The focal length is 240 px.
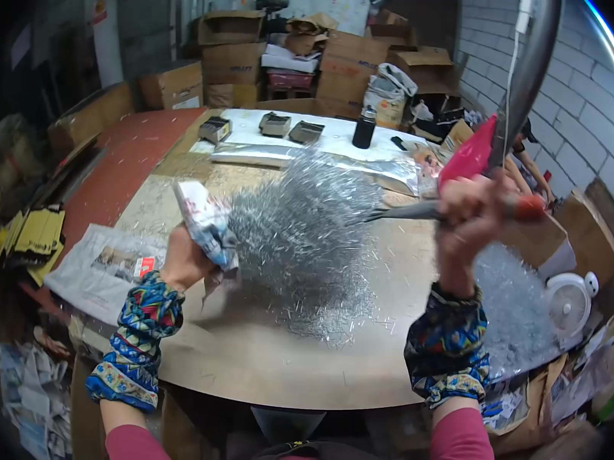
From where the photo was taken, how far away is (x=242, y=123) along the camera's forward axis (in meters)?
0.956

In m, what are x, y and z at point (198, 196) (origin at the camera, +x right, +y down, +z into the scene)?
(-0.144, -0.045, 0.291)

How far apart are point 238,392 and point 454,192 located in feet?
1.554

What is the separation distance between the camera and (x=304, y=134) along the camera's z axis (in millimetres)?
862

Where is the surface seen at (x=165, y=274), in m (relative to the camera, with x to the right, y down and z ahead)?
(-0.198, 0.061, 0.283)

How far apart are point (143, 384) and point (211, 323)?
0.220 meters

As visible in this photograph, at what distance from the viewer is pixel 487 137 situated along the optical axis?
485 mm

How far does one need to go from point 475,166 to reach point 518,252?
0.416 m

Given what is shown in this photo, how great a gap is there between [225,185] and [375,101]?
5.256 ft

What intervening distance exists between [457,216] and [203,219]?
0.962 feet

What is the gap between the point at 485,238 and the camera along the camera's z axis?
6.83 inches

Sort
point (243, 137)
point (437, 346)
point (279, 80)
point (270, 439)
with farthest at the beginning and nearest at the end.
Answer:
point (279, 80), point (243, 137), point (270, 439), point (437, 346)

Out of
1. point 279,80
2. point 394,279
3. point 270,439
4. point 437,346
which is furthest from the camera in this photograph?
point 279,80

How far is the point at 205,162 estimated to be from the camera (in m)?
0.769

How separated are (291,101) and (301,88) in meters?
0.476

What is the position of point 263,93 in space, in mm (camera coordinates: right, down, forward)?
(-443, -1396, 2099)

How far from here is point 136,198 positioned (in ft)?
2.037

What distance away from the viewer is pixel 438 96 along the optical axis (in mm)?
1877

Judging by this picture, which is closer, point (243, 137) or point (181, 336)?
point (181, 336)

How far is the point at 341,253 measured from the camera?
58.2 cm

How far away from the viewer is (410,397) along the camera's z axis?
1.257 feet

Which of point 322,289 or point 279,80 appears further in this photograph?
point 279,80
